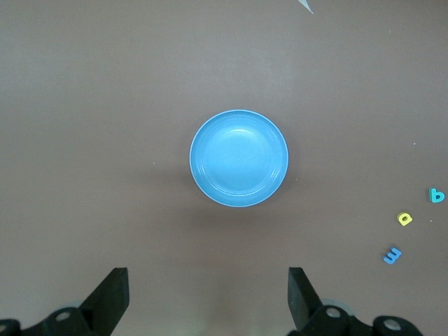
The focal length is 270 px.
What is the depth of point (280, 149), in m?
0.55
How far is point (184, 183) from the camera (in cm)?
58.2
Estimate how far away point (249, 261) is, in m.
0.61
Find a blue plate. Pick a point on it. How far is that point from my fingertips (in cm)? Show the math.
Where the fingertips would meet: pixel (209, 273), depth ≈ 16.4 cm
Blue plate: pixel (238, 158), depth ≈ 55.9 cm
Forward = object depth - fingertip depth = 55.9 - 16.4 = 39.5 cm
Right of the fingertips ≈ 3.5 cm
Down from the fingertips ≈ -8.8 cm
Distance = √(forward² + right² + down²) = √(39.5² + 3.5² + (-8.8)²) = 40.6 cm
